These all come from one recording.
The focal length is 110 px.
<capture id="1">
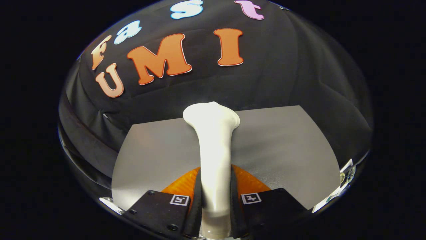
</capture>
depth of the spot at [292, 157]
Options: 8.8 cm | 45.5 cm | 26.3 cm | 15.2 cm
15.2 cm
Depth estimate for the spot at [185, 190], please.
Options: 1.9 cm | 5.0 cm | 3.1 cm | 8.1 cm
8.1 cm
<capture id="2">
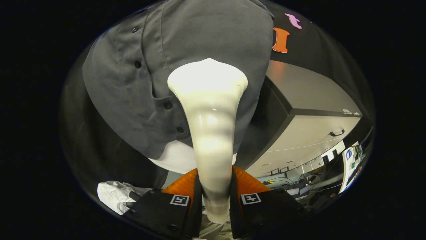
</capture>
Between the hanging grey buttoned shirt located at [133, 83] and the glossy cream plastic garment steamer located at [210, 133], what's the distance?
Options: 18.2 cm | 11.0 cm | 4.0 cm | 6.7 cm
18.2 cm
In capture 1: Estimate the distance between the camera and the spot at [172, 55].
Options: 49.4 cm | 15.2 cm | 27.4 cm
49.4 cm
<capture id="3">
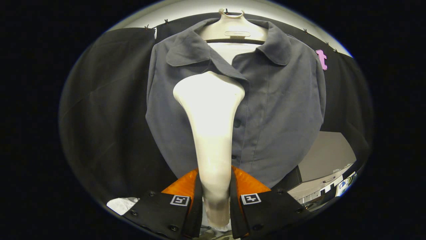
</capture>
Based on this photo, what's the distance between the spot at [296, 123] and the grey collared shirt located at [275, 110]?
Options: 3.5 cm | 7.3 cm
7.3 cm
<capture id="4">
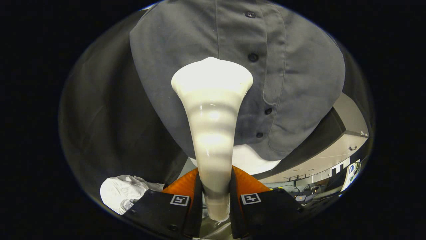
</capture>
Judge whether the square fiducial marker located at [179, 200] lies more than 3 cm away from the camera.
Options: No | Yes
Yes
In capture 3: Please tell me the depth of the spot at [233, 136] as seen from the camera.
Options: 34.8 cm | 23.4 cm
23.4 cm
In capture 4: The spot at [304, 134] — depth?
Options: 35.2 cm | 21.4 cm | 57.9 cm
21.4 cm
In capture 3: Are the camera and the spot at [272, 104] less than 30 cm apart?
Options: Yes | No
Yes
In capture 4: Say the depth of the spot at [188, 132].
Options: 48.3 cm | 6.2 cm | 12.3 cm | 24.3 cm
24.3 cm
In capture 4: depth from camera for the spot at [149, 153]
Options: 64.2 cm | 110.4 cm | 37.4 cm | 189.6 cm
64.2 cm
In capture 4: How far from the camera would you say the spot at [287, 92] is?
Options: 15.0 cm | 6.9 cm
15.0 cm
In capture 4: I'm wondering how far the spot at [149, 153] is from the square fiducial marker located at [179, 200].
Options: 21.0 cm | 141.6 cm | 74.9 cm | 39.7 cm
74.9 cm
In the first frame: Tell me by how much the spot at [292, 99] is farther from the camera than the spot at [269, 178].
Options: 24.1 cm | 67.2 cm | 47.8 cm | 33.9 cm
67.2 cm
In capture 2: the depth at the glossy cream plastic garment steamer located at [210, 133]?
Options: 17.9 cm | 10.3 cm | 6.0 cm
10.3 cm
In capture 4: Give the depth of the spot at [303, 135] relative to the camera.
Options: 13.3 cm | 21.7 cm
21.7 cm
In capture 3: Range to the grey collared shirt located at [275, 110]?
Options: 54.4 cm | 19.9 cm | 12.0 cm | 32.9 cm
19.9 cm
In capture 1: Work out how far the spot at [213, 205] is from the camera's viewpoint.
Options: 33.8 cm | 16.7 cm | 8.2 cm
8.2 cm
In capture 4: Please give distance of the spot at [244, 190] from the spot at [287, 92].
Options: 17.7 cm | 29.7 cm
17.7 cm
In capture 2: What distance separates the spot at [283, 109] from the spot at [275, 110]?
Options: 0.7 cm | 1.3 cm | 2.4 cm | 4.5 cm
2.4 cm
